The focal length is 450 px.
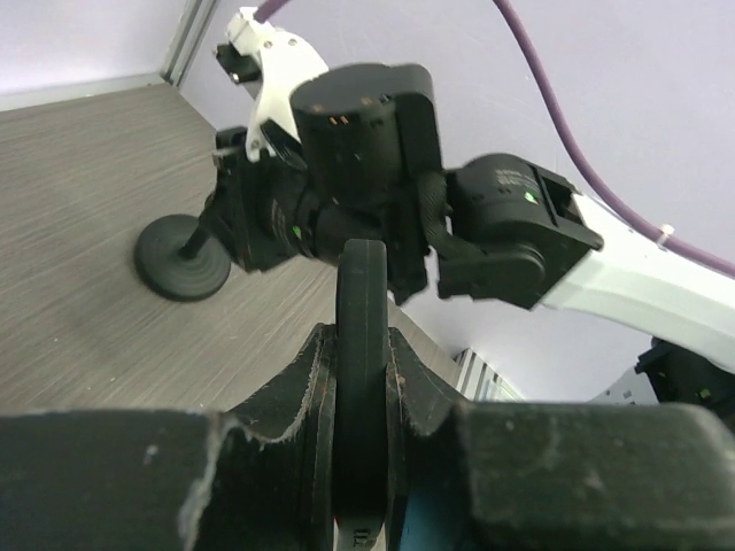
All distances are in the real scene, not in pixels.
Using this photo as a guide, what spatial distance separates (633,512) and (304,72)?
0.28 meters

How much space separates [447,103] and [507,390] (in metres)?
0.52

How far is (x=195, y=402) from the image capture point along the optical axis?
0.48m

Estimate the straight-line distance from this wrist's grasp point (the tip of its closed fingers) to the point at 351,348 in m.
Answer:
0.04

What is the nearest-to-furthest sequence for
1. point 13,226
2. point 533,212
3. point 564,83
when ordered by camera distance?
point 533,212, point 13,226, point 564,83

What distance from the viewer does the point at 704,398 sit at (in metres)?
0.33

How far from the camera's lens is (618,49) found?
549 mm

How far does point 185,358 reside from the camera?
0.50 metres

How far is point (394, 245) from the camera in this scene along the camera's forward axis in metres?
0.25

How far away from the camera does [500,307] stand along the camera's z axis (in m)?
0.79

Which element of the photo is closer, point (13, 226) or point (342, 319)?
point (342, 319)

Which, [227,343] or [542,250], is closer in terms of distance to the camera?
[542,250]

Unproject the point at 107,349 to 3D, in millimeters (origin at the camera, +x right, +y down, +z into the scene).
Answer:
(-263, 72, 450)

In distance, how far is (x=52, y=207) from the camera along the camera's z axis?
1.632 ft

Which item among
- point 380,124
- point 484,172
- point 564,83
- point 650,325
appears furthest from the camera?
point 564,83

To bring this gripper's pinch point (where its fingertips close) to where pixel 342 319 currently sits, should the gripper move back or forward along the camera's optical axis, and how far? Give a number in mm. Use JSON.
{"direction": "back", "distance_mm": 40}

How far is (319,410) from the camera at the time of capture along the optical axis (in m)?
0.08

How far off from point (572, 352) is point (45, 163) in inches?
32.21

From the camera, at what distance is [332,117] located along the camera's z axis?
0.20 m

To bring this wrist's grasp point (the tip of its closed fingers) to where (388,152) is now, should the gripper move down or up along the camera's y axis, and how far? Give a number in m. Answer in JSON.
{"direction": "up", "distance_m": 0.078}

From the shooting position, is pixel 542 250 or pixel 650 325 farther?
pixel 650 325

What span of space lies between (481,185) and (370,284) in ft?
0.51

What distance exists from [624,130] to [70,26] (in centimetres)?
72.3

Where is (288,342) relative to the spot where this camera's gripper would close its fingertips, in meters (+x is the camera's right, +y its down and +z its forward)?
(-0.102, 0.067, 0.449)

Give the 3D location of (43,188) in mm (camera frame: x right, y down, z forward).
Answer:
(-367, -101, 503)

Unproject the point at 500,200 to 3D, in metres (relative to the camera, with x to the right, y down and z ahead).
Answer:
(0.068, -0.040, 0.234)

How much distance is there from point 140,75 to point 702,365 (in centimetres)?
83.3
